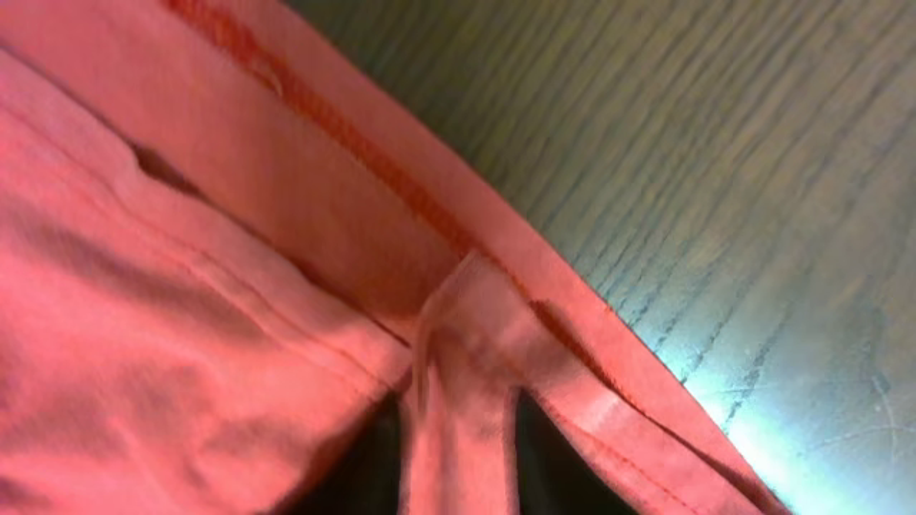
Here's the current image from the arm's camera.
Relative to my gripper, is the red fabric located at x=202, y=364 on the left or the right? left
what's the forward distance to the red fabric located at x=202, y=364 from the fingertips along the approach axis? 1.2 inches
